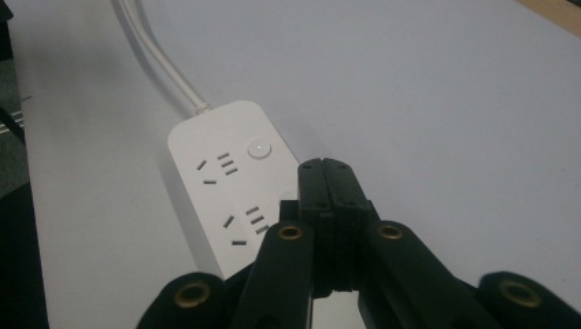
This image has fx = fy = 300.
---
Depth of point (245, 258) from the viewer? That's 15.5 centimeters.
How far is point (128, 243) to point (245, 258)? About 8.7 centimeters apart.
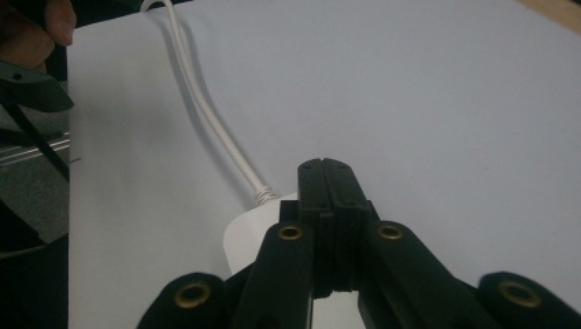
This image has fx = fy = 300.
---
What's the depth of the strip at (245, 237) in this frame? It's 16.4 centimeters away.
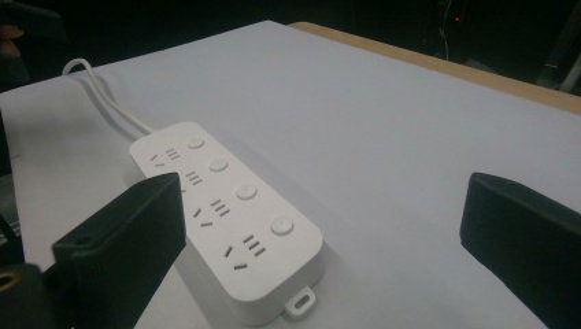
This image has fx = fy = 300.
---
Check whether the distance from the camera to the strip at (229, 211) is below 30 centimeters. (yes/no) yes
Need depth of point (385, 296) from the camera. 18.9 centimeters, roughly.
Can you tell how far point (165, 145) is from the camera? Roughly 27.1 centimeters.
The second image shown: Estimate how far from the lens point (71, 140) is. About 24.9 centimeters from the camera.
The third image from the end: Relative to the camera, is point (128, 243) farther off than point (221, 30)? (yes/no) no
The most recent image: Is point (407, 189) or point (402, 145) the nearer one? It's point (407, 189).
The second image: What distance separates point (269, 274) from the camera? About 5.6 centimeters from the camera.
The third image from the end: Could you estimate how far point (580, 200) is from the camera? 21.0 centimeters from the camera.
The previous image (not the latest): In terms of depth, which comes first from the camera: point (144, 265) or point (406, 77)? That would be point (144, 265).
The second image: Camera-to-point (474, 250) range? Approximately 18.7 centimeters.
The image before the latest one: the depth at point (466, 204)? The depth is 20.6 centimeters.
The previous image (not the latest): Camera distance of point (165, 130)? Around 25.3 centimeters.
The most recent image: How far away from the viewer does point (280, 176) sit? Close to 27.9 centimeters.
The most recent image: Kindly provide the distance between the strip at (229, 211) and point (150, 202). Around 13.6 centimeters, point to point.
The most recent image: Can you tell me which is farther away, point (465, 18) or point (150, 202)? That's point (465, 18).
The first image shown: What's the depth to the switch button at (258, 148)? The depth is 18.9 centimeters.
